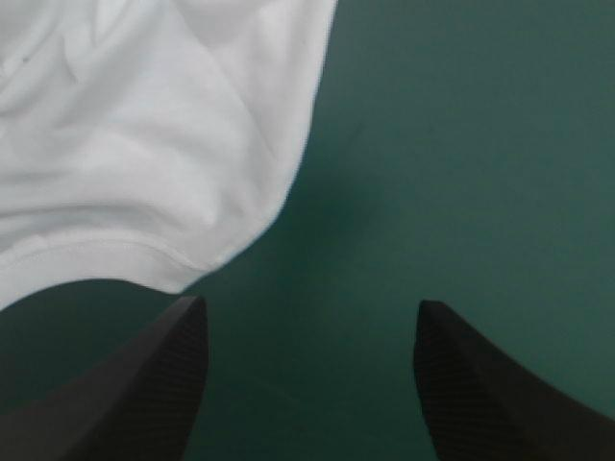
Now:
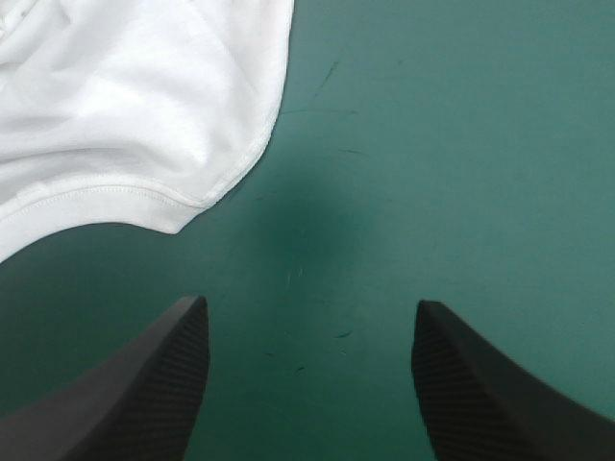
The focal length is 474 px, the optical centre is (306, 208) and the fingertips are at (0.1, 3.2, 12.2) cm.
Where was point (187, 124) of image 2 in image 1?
[197, 183]
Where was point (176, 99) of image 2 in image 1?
[187, 156]
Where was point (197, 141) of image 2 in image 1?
[207, 201]
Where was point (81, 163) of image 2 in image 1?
[82, 218]
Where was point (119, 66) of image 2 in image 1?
[127, 119]
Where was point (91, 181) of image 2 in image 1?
[92, 237]
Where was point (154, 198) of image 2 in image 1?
[157, 258]
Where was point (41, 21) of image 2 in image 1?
[44, 72]
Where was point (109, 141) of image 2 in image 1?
[112, 198]
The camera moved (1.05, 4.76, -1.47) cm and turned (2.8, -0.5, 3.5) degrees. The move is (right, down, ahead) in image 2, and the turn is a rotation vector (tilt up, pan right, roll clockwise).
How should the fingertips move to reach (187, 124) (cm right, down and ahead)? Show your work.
Same point in image 1: (197, 183)
Lens distortion: small
With the camera's turn undone = (197, 183) rotated by (-2.8, 0.5, -3.5) degrees = (201, 213)
Shift in y = 213 − 124 = 89 px
Pixels from centre = 213 − 208 = 5 px
Depth = (focal length × move down − pixels from centre × move ahead) / shift = (474 × 4.76 − 5 × (-1.47)) / 89 = (2256.24 − (-7.35)) / 89 = 2263.59 / 89 = 25.4 cm
Right of the camera = (x − centre x) × depth / focal length = (187 − 306) × 25.4 / 474 = -6.4 cm
Down from the camera = (y − centre y) × depth / focal length = (124 − 208) × 25.4 / 474 = -4.5 cm
Offset = (right, down, depth) − fingertips = (-6.4, -4.5, 25.4) − (0.1, 3.2, 12.2) = (-6.5, -7.7, 13.2) cm
Would the fingertips close on that exact spot? no
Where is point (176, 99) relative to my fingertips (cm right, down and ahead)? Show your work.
Same point in image 1: (187, 156)
Lens distortion: small
With the camera's turn undone = (187, 156) rotated by (-2.8, 0.5, -3.5) degrees = (190, 187)
Shift in y = 187 − 99 = 88 px
Pixels from centre = 187 − 208 = -21 px
Depth = (focal length × move down − pixels from centre × move ahead) / shift = (474 × 4.76 − (-21) × (-1.47)) / 88 = (2256.24 − 30.87) / 88 = 2225.37 / 88 = 25.3 cm
Right of the camera = (x − centre x) × depth / focal length = (176 − 306) × 25.3 / 474 = -6.9 cm
Down from the camera = (y − centre y) × depth / focal length = (99 − 208) × 25.3 / 474 = -5.8 cm
Offset = (right, down, depth) − fingertips = (-6.9, -5.8, 25.3) − (0.1, 3.2, 12.2) = (-7.0, -9.0, 13.1) cm
Would the fingertips close on that exact spot? no
